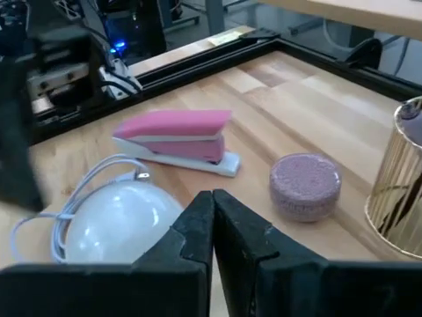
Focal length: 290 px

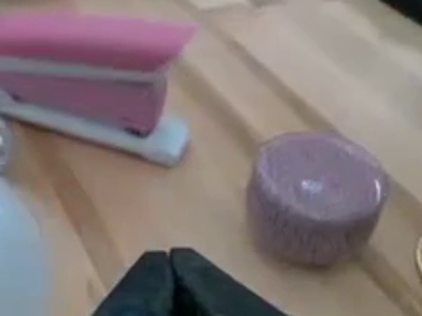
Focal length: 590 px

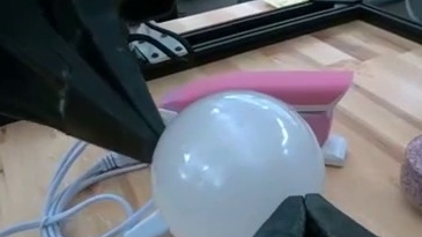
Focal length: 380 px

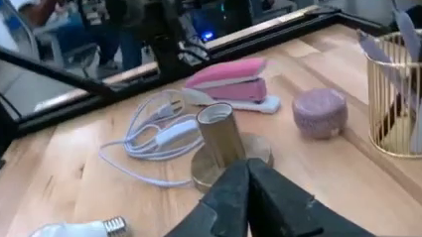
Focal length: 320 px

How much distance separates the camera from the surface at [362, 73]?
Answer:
18.2 inches
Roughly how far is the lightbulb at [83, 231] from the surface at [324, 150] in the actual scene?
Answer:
9.9 inches
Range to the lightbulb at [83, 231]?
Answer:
11.9 inches
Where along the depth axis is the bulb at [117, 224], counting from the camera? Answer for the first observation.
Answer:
4.5 inches
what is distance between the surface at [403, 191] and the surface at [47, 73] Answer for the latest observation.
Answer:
23.1 inches
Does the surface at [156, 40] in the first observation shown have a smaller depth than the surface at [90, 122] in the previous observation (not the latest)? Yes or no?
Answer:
no
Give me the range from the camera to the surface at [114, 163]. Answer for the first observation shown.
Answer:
13.8 inches
